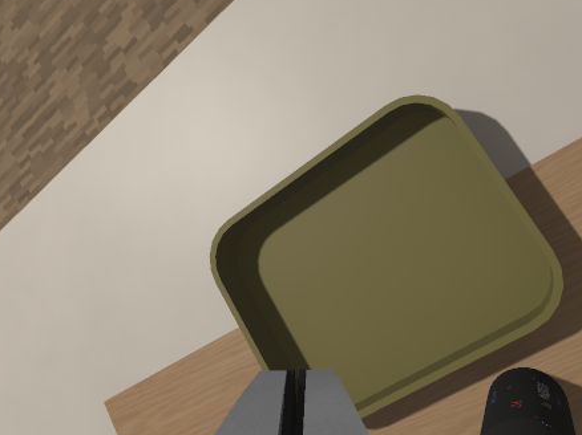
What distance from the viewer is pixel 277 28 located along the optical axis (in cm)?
39.1

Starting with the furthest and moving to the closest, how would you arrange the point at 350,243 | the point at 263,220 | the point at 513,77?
1. the point at 263,220
2. the point at 350,243
3. the point at 513,77

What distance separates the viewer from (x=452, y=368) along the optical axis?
30.9 cm

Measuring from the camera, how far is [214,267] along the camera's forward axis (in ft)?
1.227

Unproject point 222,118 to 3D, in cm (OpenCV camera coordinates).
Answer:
(-5.3, -7.6, 41.1)

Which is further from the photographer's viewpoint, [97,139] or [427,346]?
[97,139]

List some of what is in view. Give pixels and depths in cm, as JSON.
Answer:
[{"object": "tray", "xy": [387, 259], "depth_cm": 35.4}, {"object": "bottle", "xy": [526, 423], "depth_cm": 23.7}]

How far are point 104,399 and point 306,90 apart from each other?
0.310 metres

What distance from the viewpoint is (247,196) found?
40.2 cm

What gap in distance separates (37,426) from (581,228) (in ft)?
1.565

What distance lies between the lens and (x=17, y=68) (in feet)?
5.497

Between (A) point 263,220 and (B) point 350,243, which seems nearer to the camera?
(B) point 350,243

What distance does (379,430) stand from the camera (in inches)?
14.20

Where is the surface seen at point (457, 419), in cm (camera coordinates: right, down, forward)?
(10.7, 13.0, 34.0)

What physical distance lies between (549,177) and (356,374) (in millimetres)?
179

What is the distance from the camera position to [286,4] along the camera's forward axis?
38.8cm

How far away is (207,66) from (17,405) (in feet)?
1.172

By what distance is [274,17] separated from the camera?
39.2cm
